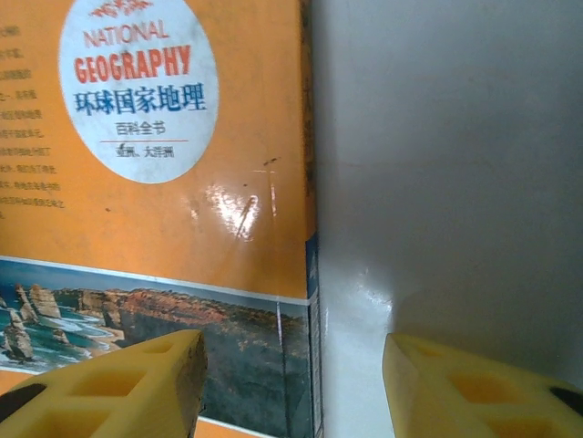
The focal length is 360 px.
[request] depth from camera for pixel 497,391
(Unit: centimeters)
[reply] About 6.8 cm.
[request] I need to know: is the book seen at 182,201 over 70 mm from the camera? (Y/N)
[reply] Y
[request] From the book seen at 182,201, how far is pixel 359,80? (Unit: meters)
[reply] Approximately 0.055 m.
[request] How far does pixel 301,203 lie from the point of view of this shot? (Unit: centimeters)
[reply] Close to 8.6 cm.
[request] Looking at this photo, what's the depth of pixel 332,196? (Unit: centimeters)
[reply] The depth is 9.2 cm.
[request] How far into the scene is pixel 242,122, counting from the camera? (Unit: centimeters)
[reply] 8.4 cm, roughly.
